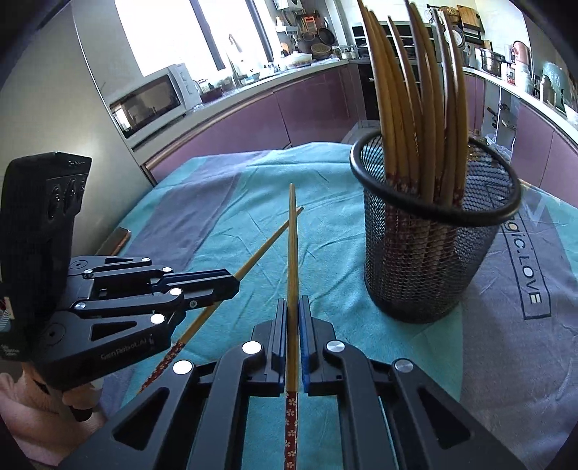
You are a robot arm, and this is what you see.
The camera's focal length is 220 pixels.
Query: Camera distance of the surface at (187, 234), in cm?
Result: about 25.6 cm
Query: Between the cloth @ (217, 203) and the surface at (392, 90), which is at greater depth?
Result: the cloth @ (217, 203)
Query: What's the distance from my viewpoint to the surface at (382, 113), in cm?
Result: about 10.0 cm
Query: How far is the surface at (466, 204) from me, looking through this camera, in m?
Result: about 0.094 m
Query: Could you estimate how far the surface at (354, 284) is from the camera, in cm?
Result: about 15.6 cm
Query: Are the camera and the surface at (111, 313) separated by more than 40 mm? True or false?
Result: true
